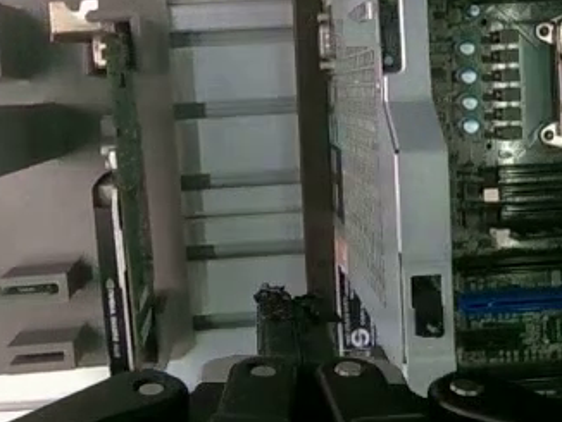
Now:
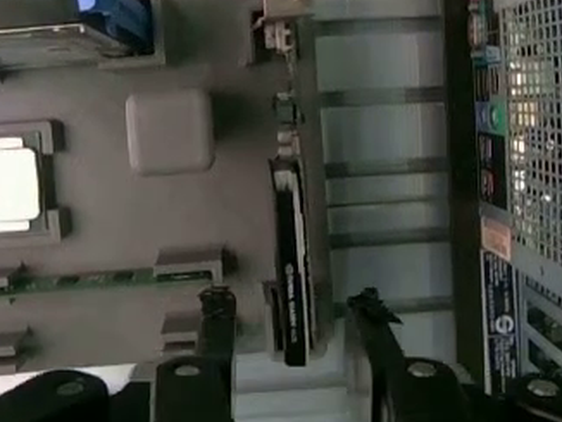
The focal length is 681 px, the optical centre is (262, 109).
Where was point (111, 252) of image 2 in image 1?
out of view
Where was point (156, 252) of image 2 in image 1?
[12, 264]
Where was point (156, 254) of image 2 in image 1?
[11, 266]
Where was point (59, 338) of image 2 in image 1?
out of view
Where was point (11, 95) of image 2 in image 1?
out of view
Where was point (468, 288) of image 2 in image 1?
[322, 301]
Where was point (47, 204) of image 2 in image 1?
out of view
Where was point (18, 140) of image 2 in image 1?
out of view
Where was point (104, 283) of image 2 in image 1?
out of view
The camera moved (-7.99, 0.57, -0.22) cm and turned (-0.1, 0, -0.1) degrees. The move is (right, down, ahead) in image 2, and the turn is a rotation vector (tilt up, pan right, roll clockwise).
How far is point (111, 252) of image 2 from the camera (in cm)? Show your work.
Same point in image 1: out of view, so can't triangulate
Depth by eye ≈ 37.2 cm
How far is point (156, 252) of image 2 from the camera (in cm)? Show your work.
Same point in image 1: (12, 264)
Lens distortion: small
Corrected for the turn = (12, 264) rotated by (0.1, 0, 0.1) degrees = (12, 262)
Shift in x = 12 − 156 = -144 px
Pixels from centre = 12 − 262 = -250 px
Depth = (focal length × move right − pixels from centre × move ahead) / shift = (681 × (-7.99) − (-250) × (-0.22)) / (-144) = (-5441.19 − 55) / (-144) = -5496.19 / (-144) = 38.2 cm
